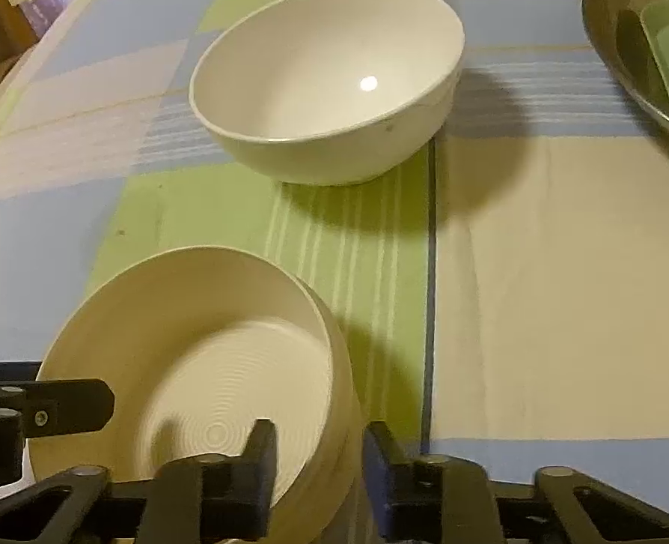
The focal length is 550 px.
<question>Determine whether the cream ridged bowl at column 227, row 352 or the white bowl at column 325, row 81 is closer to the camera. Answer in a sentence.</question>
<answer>Pretty sure it's the cream ridged bowl.</answer>
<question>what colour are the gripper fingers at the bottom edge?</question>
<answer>The gripper fingers are black.</answer>
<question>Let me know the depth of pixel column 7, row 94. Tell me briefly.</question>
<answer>Roughly 44.9 centimetres.</answer>
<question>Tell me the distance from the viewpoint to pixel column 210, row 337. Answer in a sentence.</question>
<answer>I'd say 23.5 centimetres.</answer>
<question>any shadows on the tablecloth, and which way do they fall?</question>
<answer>Yes, to the right</answer>
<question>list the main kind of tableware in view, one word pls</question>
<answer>Bowls</answer>
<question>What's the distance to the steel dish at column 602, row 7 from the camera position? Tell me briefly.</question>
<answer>Depth: 25.5 centimetres.</answer>
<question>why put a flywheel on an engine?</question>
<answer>It stores rotational energy to smooth out the uneven power pulses.</answer>
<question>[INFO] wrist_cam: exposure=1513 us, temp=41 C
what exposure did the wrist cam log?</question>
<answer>1513 us</answer>
